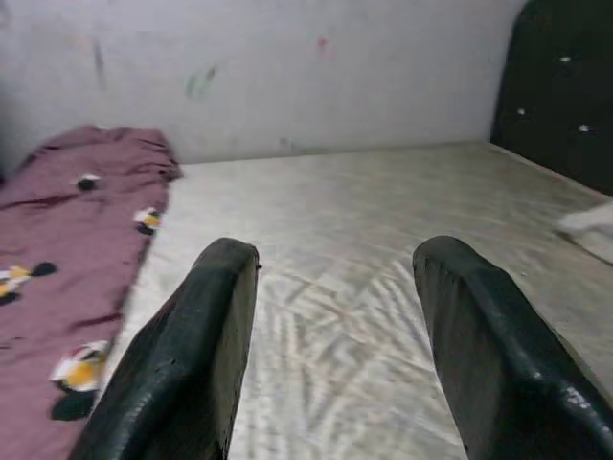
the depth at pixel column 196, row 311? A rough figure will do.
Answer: 7 centimeters
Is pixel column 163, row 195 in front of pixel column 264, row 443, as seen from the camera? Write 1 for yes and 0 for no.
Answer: 0
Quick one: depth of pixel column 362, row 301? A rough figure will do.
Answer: 72 centimeters
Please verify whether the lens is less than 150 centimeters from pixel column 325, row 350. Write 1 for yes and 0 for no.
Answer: 1
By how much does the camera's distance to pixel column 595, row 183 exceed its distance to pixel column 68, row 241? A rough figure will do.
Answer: 26 centimeters
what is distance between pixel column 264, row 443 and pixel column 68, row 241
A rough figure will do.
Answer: 67 centimeters
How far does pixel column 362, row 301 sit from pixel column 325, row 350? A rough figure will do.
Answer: 14 centimeters
